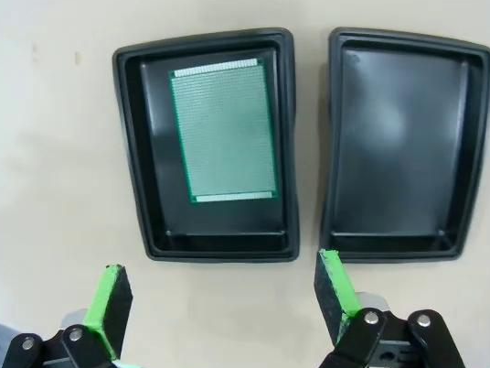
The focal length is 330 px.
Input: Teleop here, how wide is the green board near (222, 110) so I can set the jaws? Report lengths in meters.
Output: 0.08 m
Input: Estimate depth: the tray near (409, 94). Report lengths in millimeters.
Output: 241 mm
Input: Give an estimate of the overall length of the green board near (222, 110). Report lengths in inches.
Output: 5 in
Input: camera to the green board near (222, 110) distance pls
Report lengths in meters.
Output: 0.27 m
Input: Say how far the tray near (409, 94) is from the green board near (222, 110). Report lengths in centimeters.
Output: 16 cm
